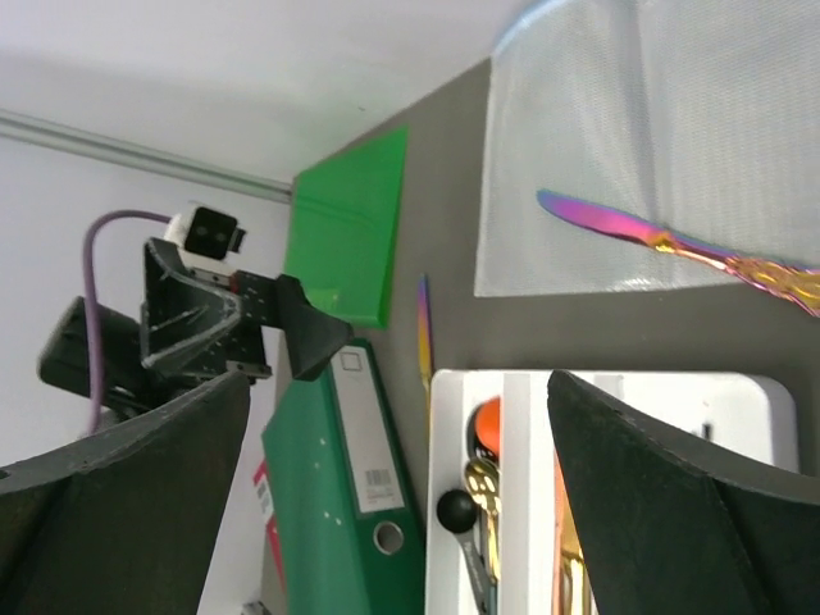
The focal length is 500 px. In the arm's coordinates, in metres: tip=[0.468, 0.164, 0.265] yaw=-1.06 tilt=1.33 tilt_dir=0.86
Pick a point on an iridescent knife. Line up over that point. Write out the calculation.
Iridescent knife: at (789, 282)
Where the gripper would land: (733, 416)
Gap right in the picture: about 0.040 m
Gap up in the picture: about 0.069 m
Picture right, in the arm's axes = (cos(yaw), sin(yaw)) = (cos(-1.06), sin(-1.06)) = (0.489, -0.872)
Picture up, in the arm's axes = (-sin(yaw), cos(yaw)) = (0.872, 0.489)
Move = gap right * picture right + gap up * picture up = 0.040 * (0.489, -0.872) + 0.069 * (0.872, 0.489) = (0.080, -0.001) m
Target = tip + move = (0.468, 0.164) + (0.080, -0.001) = (0.548, 0.163) m
Distance to move = sqrt(0.080^2 + (-0.001)^2) = 0.080 m
Lined up before moving (within 0.02 m)? 0.080 >= 0.02, so no
